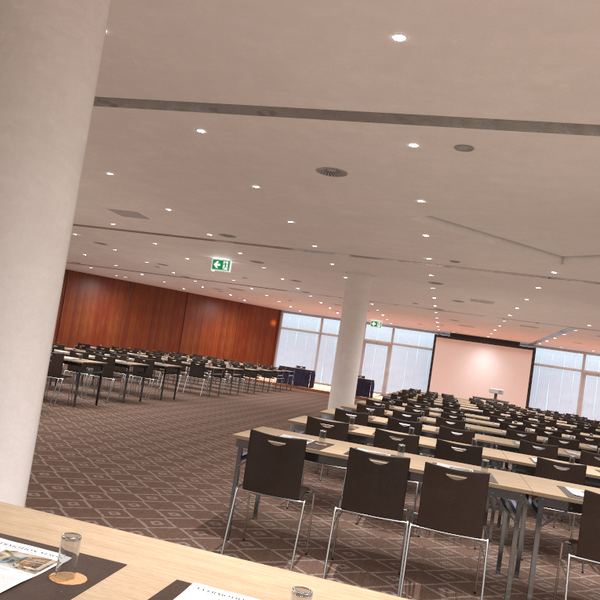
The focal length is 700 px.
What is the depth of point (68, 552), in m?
1.884
